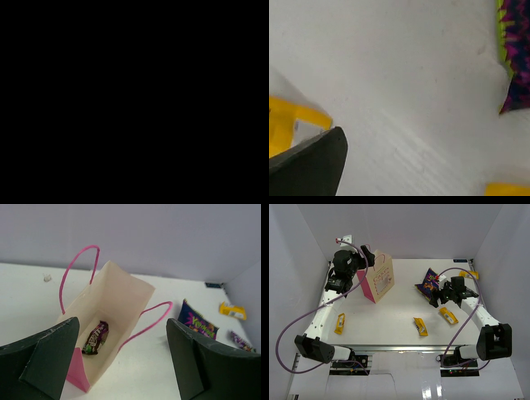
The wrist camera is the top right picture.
(1) Is the spot at x=501, y=140 in front of the spot at x=520, y=45, as seen from the camera? Yes or no?
Solution: no
(2) Determine the distance from the spot at x=518, y=66 to the spot at x=427, y=82. Reply in plain English.
Solution: Approximately 7.4cm.
(3) distance from camera to the spot at x=321, y=50? Reply in plain English.
Solution: I'd estimate 28.3cm.
(4) Is the spot at x=518, y=66 further back in the scene than the spot at x=427, y=82? Yes or no?
Solution: no
(5) The spot at x=520, y=45 is how far from the spot at x=385, y=49? Reply in plain English.
Solution: It comes to 10.4cm.
